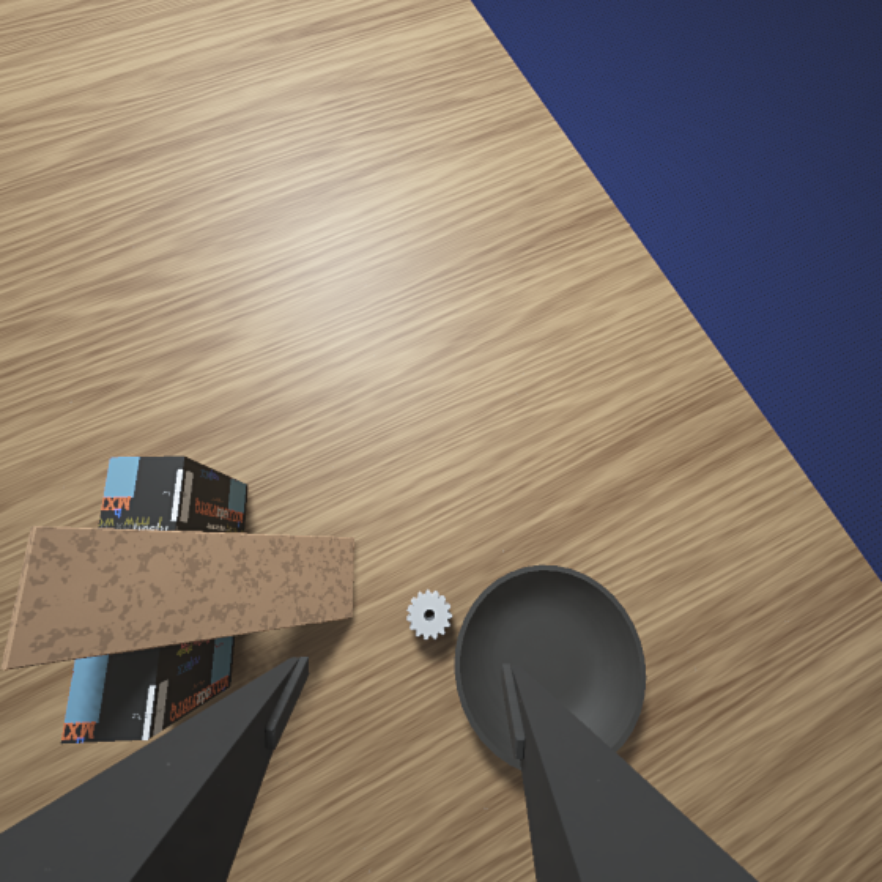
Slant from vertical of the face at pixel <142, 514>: 90°
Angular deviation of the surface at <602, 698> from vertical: 54°
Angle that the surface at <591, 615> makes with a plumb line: 53°
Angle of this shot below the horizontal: 74°
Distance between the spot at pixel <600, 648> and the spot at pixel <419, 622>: 11 cm
